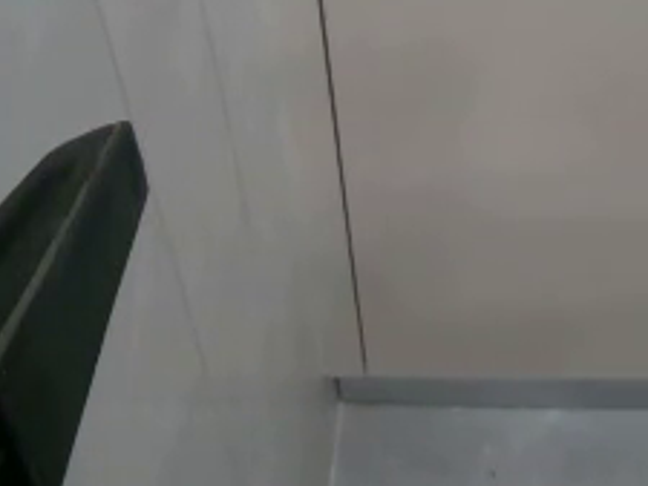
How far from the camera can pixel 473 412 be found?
79.8 cm

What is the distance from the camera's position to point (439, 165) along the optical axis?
1.923ft

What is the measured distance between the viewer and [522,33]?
51.3 cm

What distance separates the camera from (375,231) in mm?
638

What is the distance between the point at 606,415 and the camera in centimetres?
78.5

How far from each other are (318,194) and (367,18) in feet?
0.47

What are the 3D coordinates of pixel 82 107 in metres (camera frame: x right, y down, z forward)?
(-0.072, -0.041, 0.291)

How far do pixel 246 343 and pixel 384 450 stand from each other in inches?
12.42

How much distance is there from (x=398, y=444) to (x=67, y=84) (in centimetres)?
56.6

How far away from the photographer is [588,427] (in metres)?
0.78

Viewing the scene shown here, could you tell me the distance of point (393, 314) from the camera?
703 mm

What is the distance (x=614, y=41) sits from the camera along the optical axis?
0.51 meters

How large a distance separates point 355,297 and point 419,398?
147mm

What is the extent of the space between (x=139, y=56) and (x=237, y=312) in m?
0.18

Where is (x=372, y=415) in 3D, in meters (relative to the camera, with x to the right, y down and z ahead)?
(0.044, 0.145, 0.805)

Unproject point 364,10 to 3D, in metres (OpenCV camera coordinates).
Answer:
(0.023, -0.129, 0.512)

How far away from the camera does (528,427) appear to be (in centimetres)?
78.4
